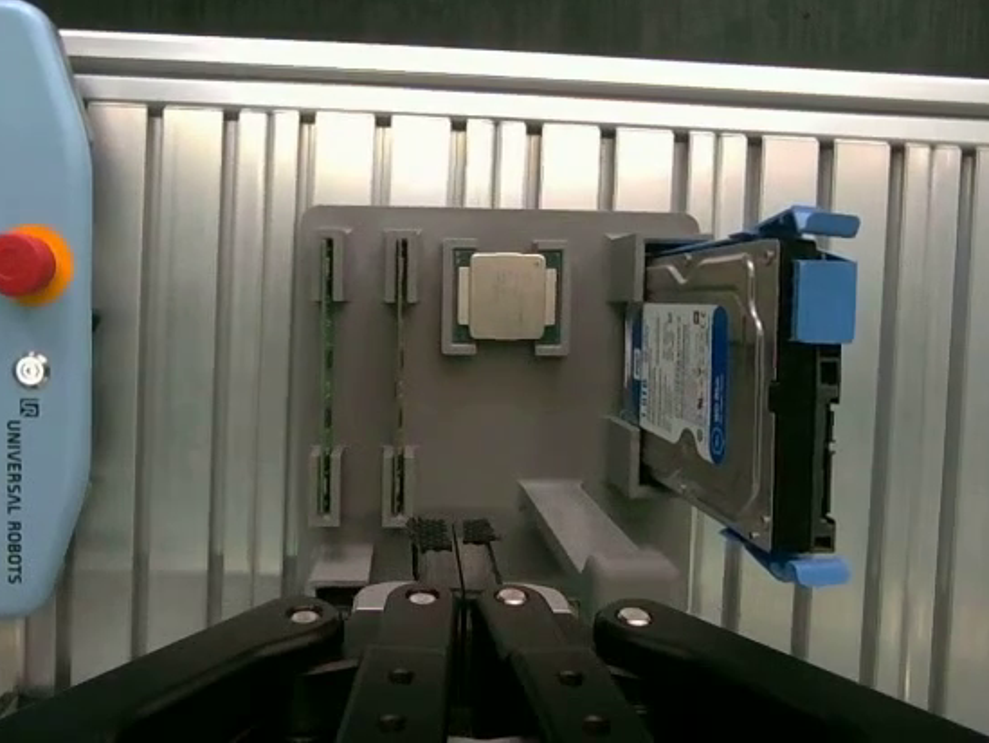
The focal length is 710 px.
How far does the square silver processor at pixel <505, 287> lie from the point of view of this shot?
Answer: 355 millimeters.
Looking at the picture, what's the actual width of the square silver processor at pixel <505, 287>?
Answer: 48 millimeters.
